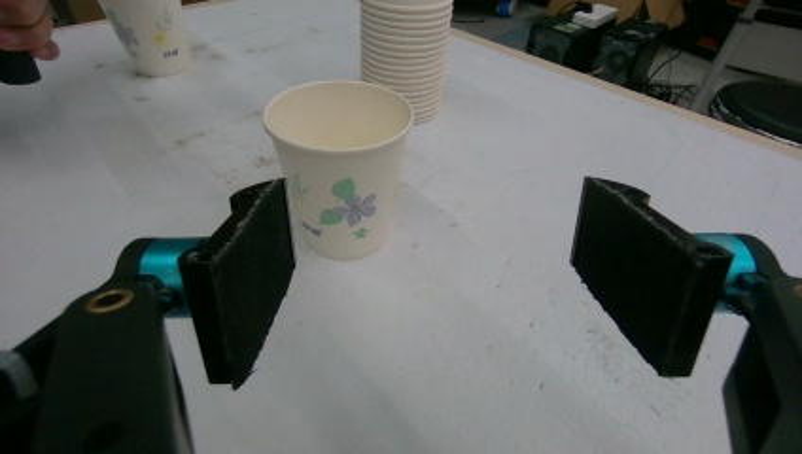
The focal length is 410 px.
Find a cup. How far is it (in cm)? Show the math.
Position in the image: (337, 122)
Edge pixels: (311, 248), (345, 81)
Span in the image = sqrt((345 - 311)^2 + (248 - 81)^2) = 170 px
True span ≈ 9.5 cm
Depth = focal length * true span / span in the image = 410 * 9.5 / 170 = 22.9 cm
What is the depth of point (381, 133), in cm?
23.0
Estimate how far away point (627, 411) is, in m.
0.181
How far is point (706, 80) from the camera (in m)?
1.459
